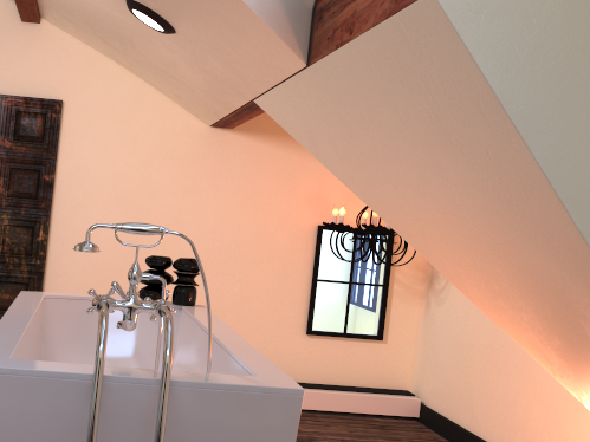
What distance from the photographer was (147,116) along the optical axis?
5861 mm

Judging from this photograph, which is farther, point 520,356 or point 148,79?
point 148,79

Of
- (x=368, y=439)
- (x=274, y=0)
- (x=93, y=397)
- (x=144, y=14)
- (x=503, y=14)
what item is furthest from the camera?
(x=368, y=439)

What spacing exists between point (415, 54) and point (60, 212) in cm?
365

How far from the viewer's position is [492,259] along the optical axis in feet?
9.50

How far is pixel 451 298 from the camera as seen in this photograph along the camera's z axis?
5.75 metres

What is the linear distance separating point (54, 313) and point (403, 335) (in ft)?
8.09

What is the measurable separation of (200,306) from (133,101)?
1.78 m

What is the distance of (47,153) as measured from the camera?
570cm

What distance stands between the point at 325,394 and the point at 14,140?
2.23 m

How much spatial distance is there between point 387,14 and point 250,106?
2.21 meters

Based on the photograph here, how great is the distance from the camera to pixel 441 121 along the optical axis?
2.61 metres

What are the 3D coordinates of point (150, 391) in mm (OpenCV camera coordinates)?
(-342, 405, 2462)

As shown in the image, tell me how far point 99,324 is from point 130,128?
353 centimetres

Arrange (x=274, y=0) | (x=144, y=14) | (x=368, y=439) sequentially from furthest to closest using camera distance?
(x=368, y=439)
(x=144, y=14)
(x=274, y=0)

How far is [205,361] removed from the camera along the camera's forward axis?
11.8 feet

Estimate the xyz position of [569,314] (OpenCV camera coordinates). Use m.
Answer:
(0.66, 0.23, 2.63)

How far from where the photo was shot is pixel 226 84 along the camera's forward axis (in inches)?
177

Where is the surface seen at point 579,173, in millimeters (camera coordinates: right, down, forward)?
(592, -100, 2276)

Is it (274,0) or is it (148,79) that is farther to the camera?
(148,79)

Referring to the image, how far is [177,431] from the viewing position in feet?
8.20

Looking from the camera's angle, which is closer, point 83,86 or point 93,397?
point 93,397

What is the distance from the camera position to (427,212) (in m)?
3.17
